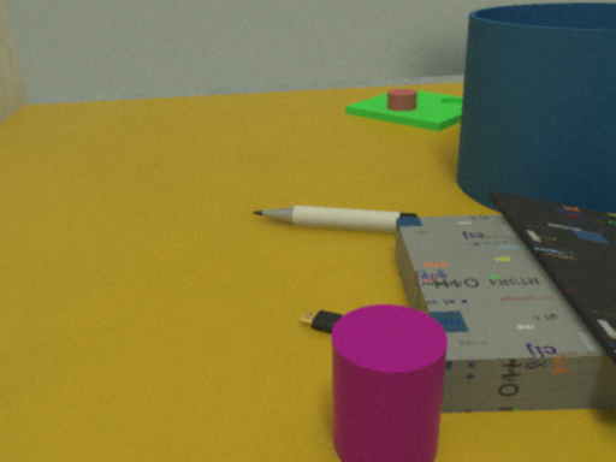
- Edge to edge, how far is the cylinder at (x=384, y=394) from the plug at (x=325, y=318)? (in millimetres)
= 47
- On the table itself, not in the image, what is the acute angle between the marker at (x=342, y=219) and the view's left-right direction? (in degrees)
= 13
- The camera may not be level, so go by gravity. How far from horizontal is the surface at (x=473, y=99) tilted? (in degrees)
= 90
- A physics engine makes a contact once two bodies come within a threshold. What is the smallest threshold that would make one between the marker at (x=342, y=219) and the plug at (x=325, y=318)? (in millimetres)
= 97
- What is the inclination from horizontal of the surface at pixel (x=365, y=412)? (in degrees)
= 90
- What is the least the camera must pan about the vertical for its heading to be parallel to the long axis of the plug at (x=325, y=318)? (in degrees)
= 65
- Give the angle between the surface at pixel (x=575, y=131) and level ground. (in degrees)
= 89
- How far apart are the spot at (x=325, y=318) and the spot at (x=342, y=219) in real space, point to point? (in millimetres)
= 106
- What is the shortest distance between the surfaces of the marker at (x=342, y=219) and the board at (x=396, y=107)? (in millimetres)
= 225
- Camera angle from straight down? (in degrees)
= 64
